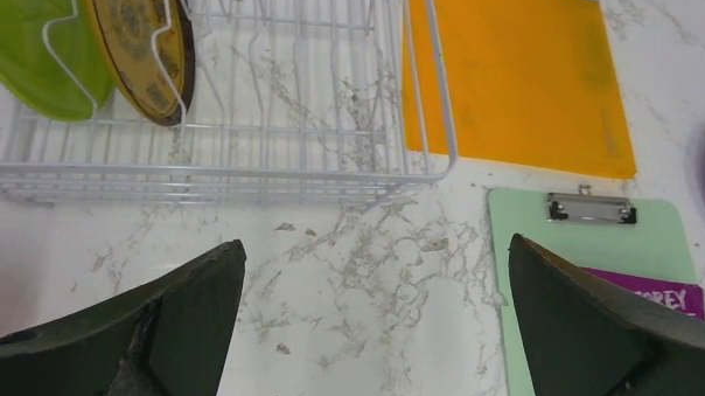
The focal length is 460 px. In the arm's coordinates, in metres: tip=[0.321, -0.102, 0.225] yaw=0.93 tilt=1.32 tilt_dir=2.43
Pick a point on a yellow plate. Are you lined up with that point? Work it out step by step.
Yellow plate: at (134, 11)
Spot straight below the gripper: (307, 336)
Error right in the picture ≈ -0.141 m
Error up in the picture ≈ 0.204 m
Picture right, in the arm's axes = (cos(yaw), sin(yaw)) = (cos(0.93), sin(0.93)) = (0.598, 0.802)
Picture up, in the arm's axes = (-sin(yaw), cos(yaw)) = (-0.802, 0.598)
Move = error right × picture right + error up × picture up = -0.141 × (0.598, 0.802) + 0.204 × (-0.802, 0.598) = (-0.248, 0.009) m
Target = tip + move = (0.321, -0.102) + (-0.248, 0.009) = (0.073, -0.093) m
Length of the move = √((-0.248)² + 0.009²) = 0.248 m
Lined up (within 0.02 m)? 0.248 ≥ 0.02, so no
